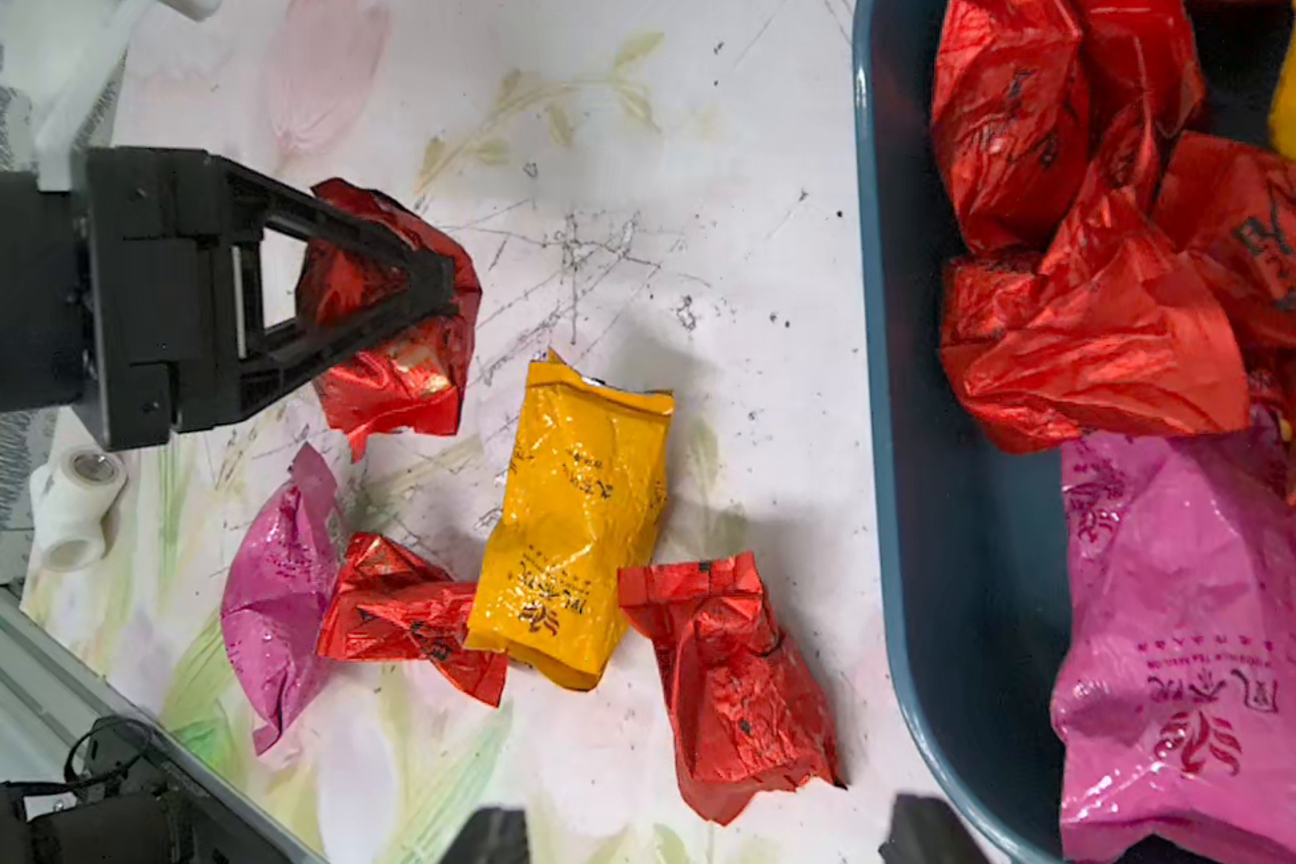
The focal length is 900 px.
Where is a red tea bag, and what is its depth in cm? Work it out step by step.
Position in the image: (751, 715)
Edge pixels: (666, 699), (802, 656)
Size in pixels = sqrt((802 - 666)^2 + (699 - 656)^2) = 143 px
Physical size ≈ 4.6 cm
Depth = focal length * physical size / size in pixels = 900 * 4.6 / 143 = 29.0 cm
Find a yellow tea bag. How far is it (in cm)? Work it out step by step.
Position in the image: (582, 505)
Edge pixels: (540, 671), (609, 387)
Size in pixels = sqrt((609 - 540)^2 + (671 - 387)^2) = 292 px
Physical size ≈ 10.2 cm
Depth = focal length * physical size / size in pixels = 900 * 10.2 / 292 = 31.4 cm
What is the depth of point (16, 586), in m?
0.674
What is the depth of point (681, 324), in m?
0.353
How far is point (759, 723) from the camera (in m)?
0.283
